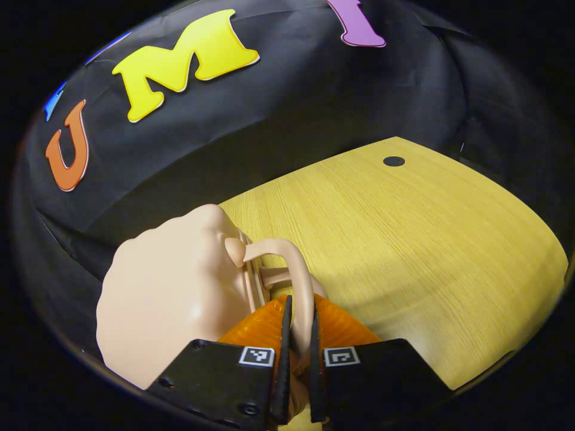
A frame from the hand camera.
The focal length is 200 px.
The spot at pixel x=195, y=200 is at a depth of 43 cm.
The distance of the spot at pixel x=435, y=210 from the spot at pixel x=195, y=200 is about 50 cm.
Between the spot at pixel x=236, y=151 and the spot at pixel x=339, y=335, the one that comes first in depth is the spot at pixel x=339, y=335.
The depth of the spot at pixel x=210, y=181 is 41 cm.
